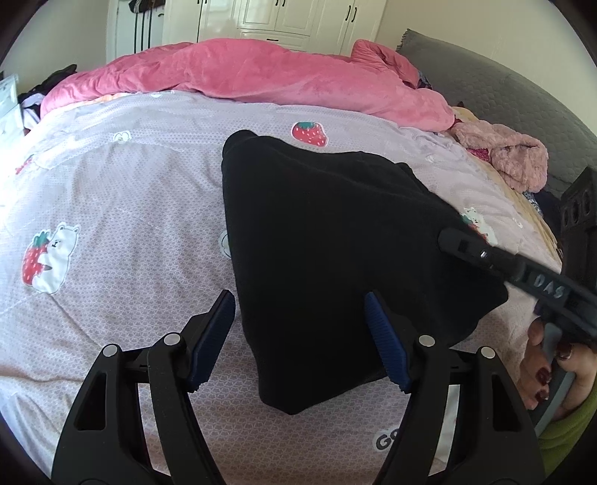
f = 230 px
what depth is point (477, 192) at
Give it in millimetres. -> 373 mm
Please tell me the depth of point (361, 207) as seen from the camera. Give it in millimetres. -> 161 mm
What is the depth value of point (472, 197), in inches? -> 14.0 in
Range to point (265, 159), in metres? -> 0.183 m
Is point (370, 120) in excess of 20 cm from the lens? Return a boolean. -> True
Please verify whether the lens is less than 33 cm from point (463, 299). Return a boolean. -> True
